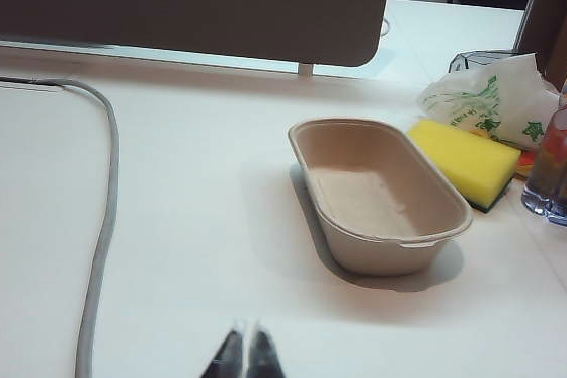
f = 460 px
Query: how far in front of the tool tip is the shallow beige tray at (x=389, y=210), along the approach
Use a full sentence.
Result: The remaining forward travel before the fingers are even with the shallow beige tray at (x=389, y=210) is 26 cm.
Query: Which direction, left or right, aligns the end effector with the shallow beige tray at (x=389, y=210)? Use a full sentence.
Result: With the gripper as reference, the shallow beige tray at (x=389, y=210) sits to the right.
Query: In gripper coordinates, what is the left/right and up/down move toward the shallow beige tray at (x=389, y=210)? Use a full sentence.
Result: The alignment correction needed for the shallow beige tray at (x=389, y=210) in the end effector's frame is 9 cm right and 17 cm down.
